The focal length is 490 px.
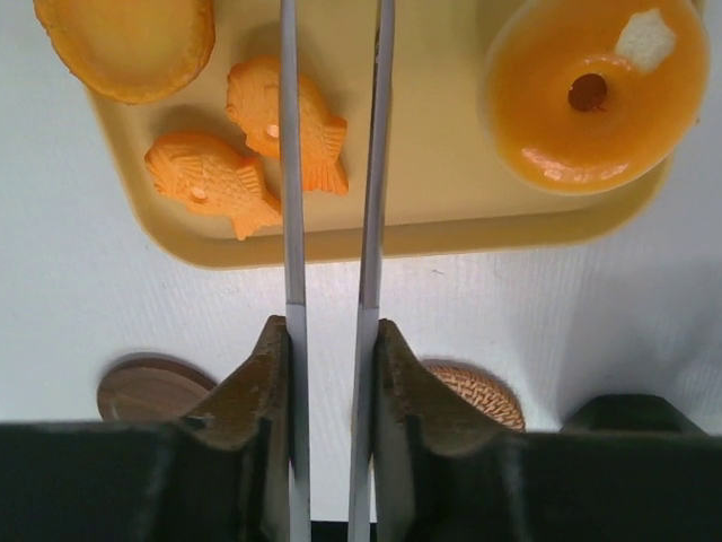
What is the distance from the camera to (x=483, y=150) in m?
0.20

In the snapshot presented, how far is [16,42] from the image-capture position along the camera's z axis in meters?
0.19

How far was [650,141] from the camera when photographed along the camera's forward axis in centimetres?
16.1

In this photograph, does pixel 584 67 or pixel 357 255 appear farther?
pixel 357 255

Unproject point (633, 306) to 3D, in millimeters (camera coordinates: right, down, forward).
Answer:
(129, 17, 234)

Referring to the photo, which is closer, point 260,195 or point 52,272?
point 260,195

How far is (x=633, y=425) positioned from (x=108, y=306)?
275 millimetres

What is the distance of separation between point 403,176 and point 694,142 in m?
0.11

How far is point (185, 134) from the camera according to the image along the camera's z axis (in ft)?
0.63

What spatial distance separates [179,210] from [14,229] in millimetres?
94

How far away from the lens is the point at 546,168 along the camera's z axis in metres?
0.17

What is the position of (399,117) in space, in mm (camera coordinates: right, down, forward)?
(15, -61, 195)

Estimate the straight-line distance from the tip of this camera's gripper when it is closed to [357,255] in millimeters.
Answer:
74

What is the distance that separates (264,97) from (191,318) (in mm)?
134

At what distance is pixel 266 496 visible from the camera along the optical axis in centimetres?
7.2

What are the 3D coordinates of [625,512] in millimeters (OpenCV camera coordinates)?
(17, 16, 32)

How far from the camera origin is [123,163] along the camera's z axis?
0.20 meters

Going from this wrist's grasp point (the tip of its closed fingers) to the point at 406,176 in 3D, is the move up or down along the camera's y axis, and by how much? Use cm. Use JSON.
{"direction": "up", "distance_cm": 5.7}

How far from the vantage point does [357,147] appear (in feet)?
0.66

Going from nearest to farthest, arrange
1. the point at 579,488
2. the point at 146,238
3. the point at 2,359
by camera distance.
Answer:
the point at 579,488 < the point at 146,238 < the point at 2,359

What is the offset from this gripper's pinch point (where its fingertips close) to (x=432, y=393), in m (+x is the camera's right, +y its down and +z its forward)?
(0.020, 0.005, -0.060)

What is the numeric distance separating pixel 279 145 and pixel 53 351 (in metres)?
0.20

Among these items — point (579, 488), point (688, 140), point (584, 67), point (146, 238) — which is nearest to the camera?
point (579, 488)

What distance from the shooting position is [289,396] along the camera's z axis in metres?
0.10

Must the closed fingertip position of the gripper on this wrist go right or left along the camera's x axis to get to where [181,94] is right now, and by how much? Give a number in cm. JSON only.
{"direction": "left", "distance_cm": 6.6}

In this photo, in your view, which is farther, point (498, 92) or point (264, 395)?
point (498, 92)

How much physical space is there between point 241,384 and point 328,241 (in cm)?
13.6
